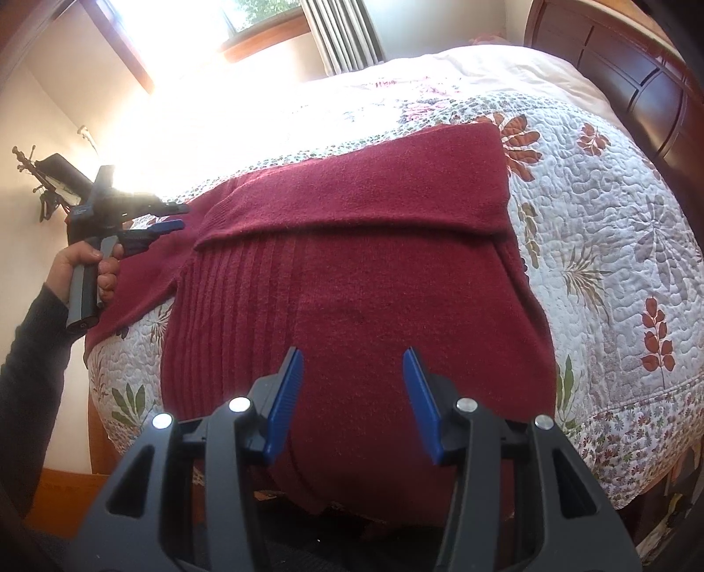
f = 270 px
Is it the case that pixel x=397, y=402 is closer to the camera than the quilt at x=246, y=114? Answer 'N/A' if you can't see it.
Yes.
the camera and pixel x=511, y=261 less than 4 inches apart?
No.
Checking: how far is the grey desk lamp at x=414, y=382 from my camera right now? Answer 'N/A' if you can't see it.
N/A
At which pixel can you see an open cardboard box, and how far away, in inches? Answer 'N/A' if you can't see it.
N/A
